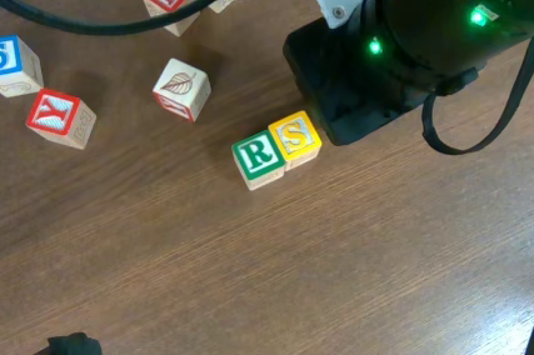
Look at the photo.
> If objects in the photo were listed from top to bottom, which of the yellow-faced cube near column 298, row 141 or the blue-lettered cube near column 6, row 60 would come earlier?
The blue-lettered cube.
> Which side of the blue-lettered cube near column 6, row 60 needs a block so the yellow-faced cube near column 298, row 141 can't slide sideways into it, right or left, from the camera's view?
Right.
> If the image were cropped to keep only x < width / 2, would the blue-lettered cube near column 6, row 60 be cut out?
No.
